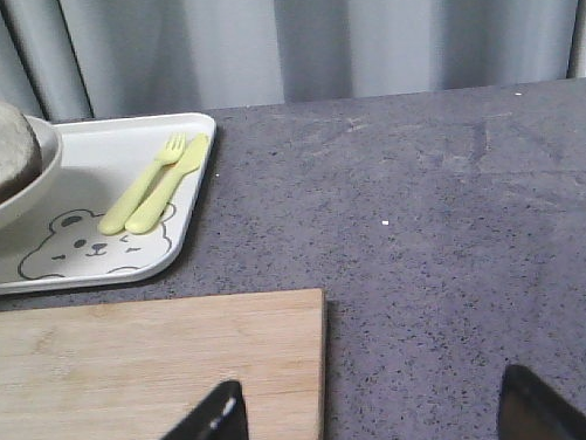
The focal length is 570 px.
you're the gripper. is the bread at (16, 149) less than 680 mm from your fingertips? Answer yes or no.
yes
